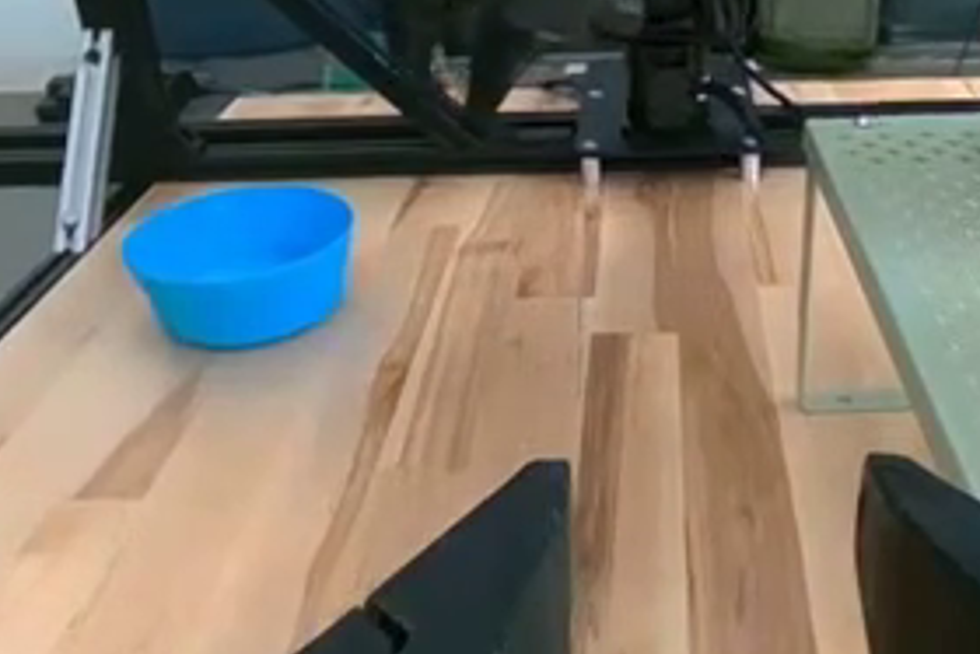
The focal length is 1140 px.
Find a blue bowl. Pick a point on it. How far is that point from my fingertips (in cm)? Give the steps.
Where the fingertips would meet: pixel (732, 508), depth ≈ 10.9 cm
Blue bowl: pixel (285, 278), depth ≈ 56.7 cm
Ahead = object depth - fingertip depth = 56.7 - 10.9 = 45.8 cm
Right of the fingertips ≈ -17.9 cm
Down from the fingertips ≈ -3.7 cm
Total distance = √(ahead² + right² + down²) = √(45.8² + (-17.9)² + (-3.7)²) = 49.3 cm
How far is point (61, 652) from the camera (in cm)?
39.9
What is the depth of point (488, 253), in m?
0.68
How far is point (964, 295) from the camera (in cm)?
32.3
